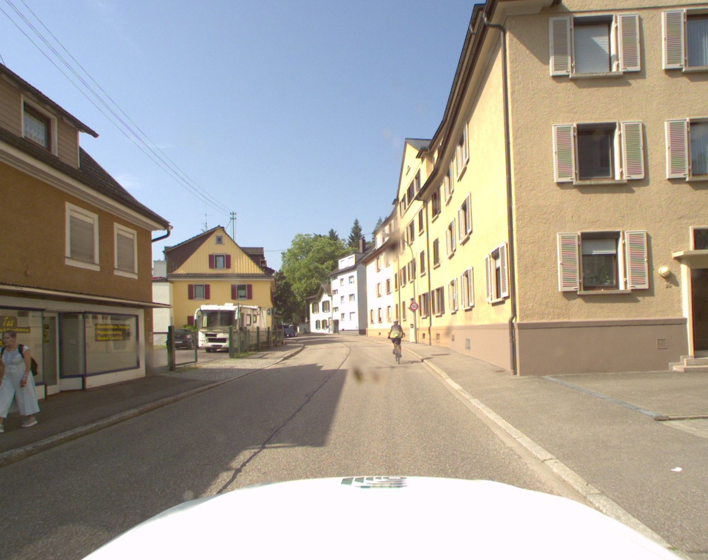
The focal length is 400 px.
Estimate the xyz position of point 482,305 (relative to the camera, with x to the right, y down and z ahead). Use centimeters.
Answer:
(461, 91, 1415)

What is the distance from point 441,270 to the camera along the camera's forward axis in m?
23.0

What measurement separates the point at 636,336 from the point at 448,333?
454 inches

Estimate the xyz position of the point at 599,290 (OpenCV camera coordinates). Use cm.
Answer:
(653, 29, 1046)

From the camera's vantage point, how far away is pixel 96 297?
33.2ft

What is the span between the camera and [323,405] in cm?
766

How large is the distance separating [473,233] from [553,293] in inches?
224

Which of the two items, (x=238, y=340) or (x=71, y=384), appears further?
(x=238, y=340)

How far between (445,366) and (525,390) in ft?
16.5

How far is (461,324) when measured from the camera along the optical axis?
1810cm

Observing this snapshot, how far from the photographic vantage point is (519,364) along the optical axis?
10188 mm

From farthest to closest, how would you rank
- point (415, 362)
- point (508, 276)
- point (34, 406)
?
point (415, 362) > point (508, 276) > point (34, 406)

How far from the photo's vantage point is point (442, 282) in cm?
2289

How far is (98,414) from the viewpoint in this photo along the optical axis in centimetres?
780

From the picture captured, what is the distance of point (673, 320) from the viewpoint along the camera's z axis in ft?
32.9

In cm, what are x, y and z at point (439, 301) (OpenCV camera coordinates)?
(521, 132, 2423)

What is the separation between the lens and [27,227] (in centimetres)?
926

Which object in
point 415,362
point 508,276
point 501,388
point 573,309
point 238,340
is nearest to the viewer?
point 501,388

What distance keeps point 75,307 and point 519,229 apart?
11.7 metres

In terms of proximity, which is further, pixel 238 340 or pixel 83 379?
pixel 238 340

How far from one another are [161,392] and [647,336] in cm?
1280

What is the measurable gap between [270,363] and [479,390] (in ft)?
41.9

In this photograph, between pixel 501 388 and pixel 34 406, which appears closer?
pixel 34 406
